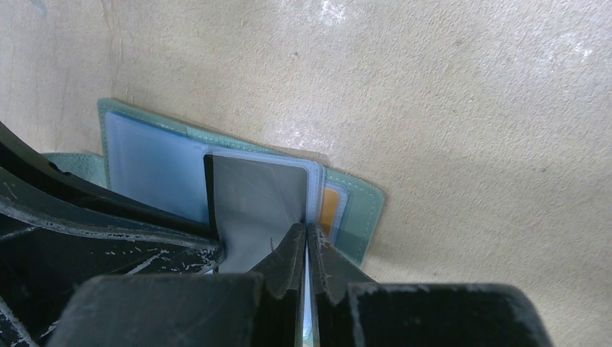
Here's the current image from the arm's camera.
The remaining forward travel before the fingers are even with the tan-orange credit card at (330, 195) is 1.2 centimeters.
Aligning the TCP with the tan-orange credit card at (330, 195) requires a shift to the right.
